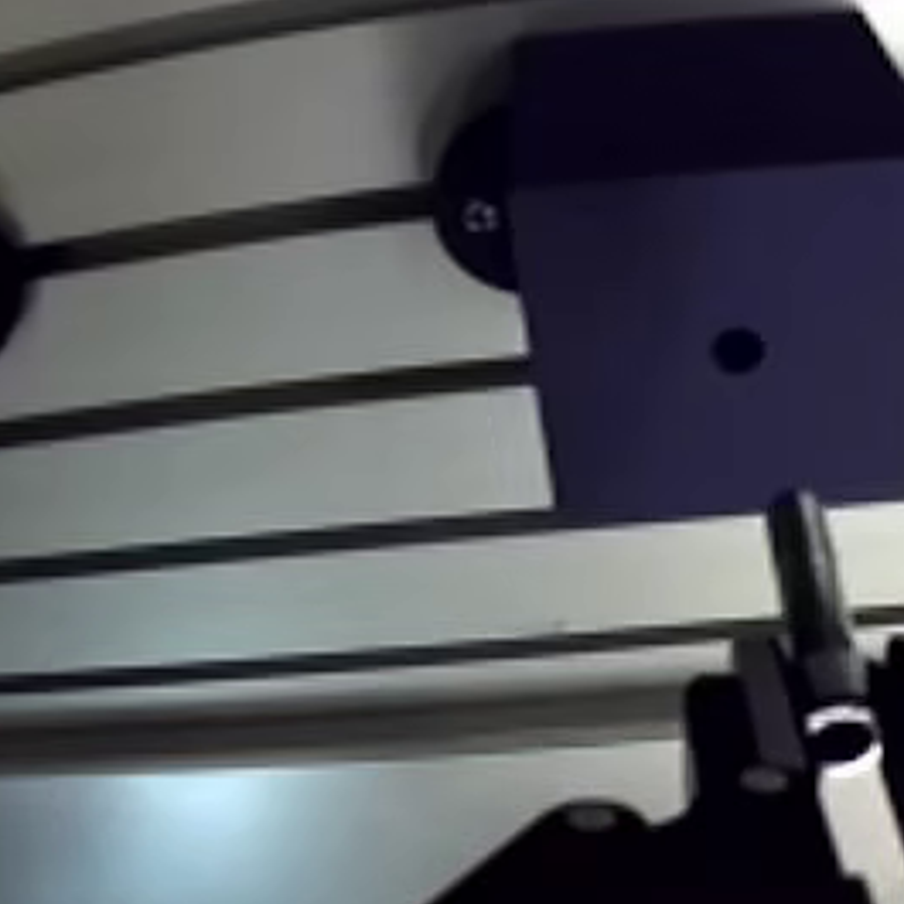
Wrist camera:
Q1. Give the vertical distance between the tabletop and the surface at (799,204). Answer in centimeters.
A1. ~7.0 centimeters.

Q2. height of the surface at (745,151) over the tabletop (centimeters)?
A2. ~6.3 centimeters.

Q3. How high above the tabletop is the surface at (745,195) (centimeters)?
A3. ~7.1 centimeters.

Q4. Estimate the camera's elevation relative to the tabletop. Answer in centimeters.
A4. ~26.5 centimeters.

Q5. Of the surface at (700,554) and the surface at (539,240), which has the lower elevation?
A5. The surface at (700,554).

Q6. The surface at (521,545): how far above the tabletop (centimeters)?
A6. ~0.0 centimeters.

